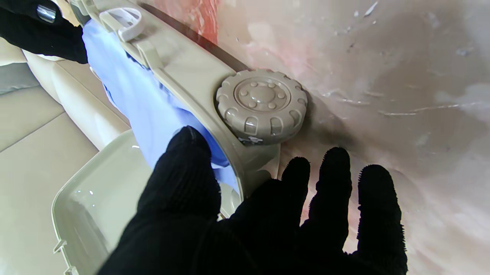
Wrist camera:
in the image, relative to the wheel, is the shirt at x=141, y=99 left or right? left
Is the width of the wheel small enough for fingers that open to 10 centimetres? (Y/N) Y
